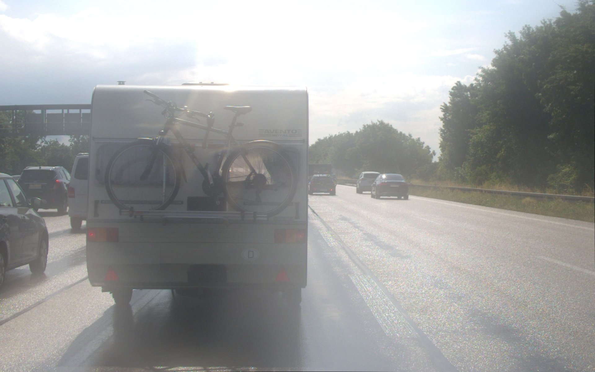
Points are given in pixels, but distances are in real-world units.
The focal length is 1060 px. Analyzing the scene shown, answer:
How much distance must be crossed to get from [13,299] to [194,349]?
3.50 m

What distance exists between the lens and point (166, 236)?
32.7 feet

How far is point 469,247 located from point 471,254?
1.70 metres

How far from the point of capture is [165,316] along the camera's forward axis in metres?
10.1

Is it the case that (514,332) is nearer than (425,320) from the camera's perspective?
Yes

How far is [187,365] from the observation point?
8.33 metres

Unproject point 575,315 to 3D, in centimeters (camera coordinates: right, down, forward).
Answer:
(304, 144, 1152)

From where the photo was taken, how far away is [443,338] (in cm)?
959

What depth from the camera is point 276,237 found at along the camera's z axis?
9972mm

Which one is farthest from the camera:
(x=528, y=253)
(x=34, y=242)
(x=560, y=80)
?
(x=560, y=80)

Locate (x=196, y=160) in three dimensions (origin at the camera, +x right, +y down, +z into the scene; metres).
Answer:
(-0.93, -0.21, 10.01)

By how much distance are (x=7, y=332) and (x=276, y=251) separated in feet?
8.47

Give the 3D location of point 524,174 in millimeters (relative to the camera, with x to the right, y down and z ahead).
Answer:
(12799, -459, 59278)

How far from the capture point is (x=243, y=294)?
1053 centimetres

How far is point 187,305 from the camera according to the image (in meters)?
9.85

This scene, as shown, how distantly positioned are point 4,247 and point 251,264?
3833 millimetres

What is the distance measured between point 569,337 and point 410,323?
1.60 meters

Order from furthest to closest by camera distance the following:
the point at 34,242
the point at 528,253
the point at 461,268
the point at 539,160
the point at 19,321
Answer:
1. the point at 539,160
2. the point at 528,253
3. the point at 461,268
4. the point at 34,242
5. the point at 19,321

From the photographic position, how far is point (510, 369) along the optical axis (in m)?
8.26

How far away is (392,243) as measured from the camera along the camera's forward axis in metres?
22.3

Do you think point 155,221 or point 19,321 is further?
point 19,321

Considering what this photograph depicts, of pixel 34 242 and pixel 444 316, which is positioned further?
pixel 34 242

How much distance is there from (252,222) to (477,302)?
3.89m
